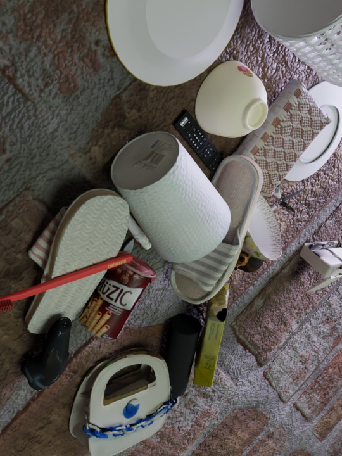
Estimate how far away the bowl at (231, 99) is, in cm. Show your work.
Edges: (231, 60), (231, 138)
Physical size across the line of sight ≈ 11.8 cm
Apparent size = 138 - 60 = 78 px
Focal length ≈ 580 px
Distance = focal length × physical size / apparent size = 580 × 11.8 / 78 = 87.7 cm
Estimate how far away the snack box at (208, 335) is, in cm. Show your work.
Edges: (225, 284), (203, 386)
Physical size across the line of sight ≈ 20.7 cm
Apparent size = √((225 - 203)² + (386 - 284)²) = 104 px
Distance = focal length × physical size / apparent size = 580 × 20.7 / 104 = 115.4 cm
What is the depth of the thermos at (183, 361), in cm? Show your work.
Edges: (190, 315), (171, 398)
Physical size across the line of sight ≈ 17.1 cm
Apparent size = √((190 - 171)² + (398 - 315)²) = 85 px
Distance = focal length × physical size / apparent size = 580 × 17.1 / 85 = 116.7 cm
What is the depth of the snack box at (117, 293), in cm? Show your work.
Edges: (140, 259), (93, 334)
Physical size across the line of sight ≈ 13.6 cm
Apparent size = √((140 - 93)² + (334 - 259)²) = 89 px
Distance = focal length × physical size / apparent size = 580 × 13.6 / 89 = 88.6 cm
